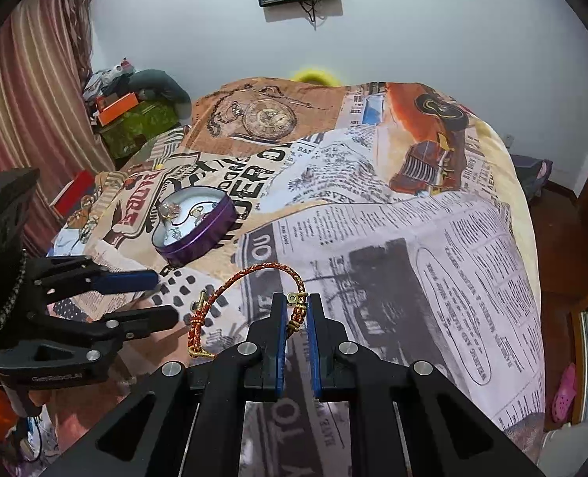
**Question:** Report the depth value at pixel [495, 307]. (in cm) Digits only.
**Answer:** 15.0

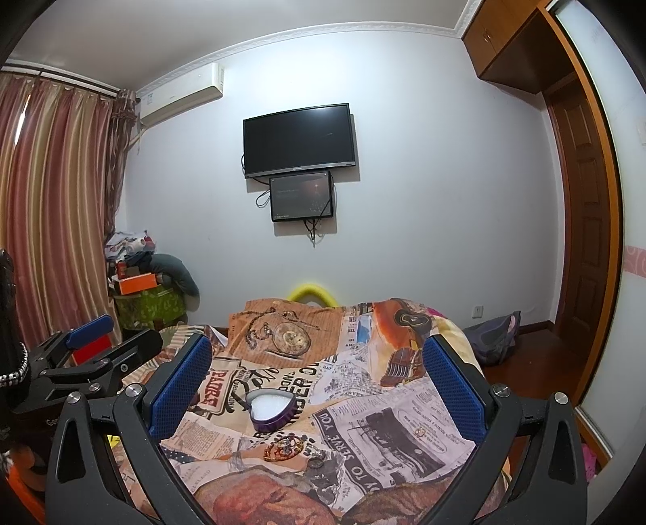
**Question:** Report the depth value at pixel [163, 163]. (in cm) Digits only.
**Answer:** 171.3

